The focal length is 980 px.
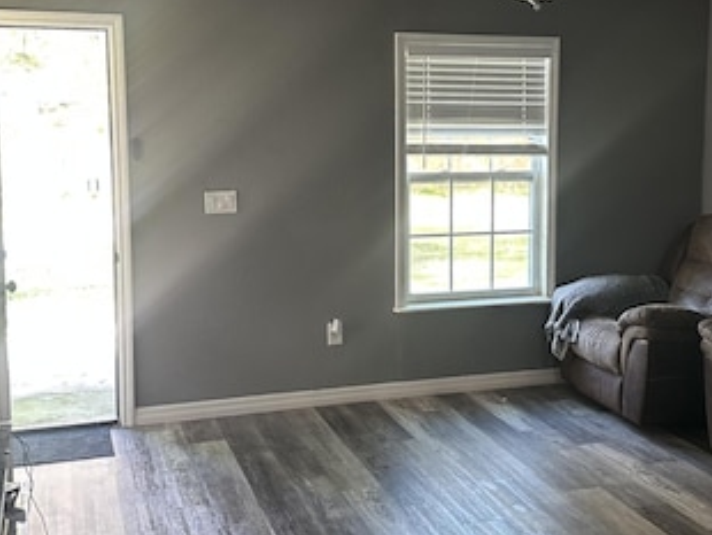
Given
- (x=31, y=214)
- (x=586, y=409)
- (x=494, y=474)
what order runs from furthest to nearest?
(x=31, y=214)
(x=586, y=409)
(x=494, y=474)

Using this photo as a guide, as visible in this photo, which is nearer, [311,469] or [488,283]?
[311,469]

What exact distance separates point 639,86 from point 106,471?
3.76m

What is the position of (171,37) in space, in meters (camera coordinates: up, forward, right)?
(1.20, 5.10, -0.96)

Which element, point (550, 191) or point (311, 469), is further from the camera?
point (550, 191)

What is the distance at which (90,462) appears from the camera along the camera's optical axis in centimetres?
482

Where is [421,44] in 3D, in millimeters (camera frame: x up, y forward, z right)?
(1273, 5499, 375)

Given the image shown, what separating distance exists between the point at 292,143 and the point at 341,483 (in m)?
1.91

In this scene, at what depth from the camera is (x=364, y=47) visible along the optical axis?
5.42m

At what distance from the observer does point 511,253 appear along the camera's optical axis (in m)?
5.92

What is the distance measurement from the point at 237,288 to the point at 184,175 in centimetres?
68

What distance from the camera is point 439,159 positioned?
5668 mm

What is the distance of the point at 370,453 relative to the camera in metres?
4.83

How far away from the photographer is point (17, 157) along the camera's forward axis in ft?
24.1

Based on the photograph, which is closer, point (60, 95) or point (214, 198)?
point (214, 198)

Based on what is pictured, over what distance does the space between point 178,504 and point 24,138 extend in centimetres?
411

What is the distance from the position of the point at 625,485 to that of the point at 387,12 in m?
2.83

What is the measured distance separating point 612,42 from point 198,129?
2542mm

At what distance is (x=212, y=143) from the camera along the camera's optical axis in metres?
5.24

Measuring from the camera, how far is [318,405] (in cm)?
559

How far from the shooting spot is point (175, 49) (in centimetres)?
511

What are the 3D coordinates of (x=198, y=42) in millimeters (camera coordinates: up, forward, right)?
(1187, 5145, -824)

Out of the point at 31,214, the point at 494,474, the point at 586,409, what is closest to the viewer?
the point at 494,474
